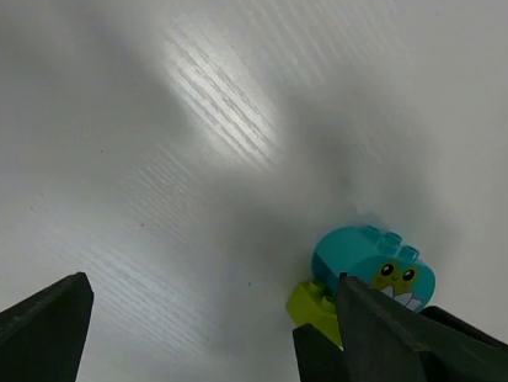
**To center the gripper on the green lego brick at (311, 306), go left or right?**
right

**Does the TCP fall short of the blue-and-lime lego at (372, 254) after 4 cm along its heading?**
yes

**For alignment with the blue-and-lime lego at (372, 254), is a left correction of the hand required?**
no

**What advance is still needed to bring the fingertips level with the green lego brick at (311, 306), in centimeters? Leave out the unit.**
5.0

